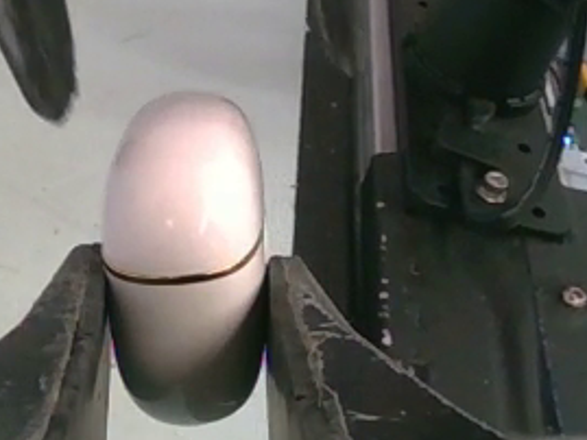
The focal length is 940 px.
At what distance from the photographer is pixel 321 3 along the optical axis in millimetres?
137

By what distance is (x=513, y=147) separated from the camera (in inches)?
16.34

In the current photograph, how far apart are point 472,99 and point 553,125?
37 millimetres

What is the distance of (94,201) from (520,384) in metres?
0.166

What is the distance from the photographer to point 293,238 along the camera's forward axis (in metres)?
0.365

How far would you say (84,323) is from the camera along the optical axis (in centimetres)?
11.4

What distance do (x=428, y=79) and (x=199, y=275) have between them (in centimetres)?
32.4

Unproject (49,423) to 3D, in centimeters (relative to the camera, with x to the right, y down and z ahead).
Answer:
(-2.2, 1.8, 8.3)

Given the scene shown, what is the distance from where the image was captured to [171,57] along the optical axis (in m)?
0.419

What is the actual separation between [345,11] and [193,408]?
0.061 meters

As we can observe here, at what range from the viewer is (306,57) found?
0.455m

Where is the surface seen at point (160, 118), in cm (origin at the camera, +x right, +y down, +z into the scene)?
(-1.9, -1.5, 13.2)

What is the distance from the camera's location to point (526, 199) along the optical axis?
0.392 meters

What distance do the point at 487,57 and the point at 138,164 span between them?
311 mm

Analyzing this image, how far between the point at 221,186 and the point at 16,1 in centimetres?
4.2

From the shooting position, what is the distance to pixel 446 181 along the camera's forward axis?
1.286 ft

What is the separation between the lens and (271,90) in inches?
16.65

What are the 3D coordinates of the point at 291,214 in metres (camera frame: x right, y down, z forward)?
(-0.002, -0.003, 0.370)
